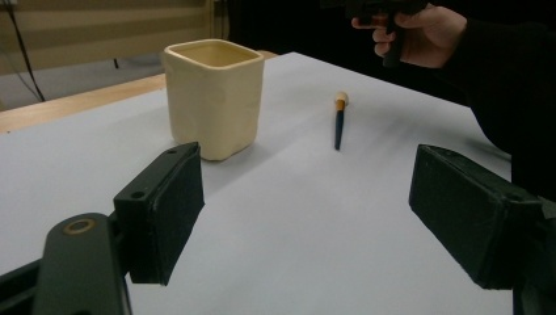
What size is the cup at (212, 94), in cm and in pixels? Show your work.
Actual span ~ 14.0 cm
Edge pixels: (212, 40), (212, 159)
Apparent span = 159 - 40 = 119 px
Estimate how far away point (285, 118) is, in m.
0.43
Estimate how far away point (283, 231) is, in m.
0.26
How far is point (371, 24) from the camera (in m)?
0.41
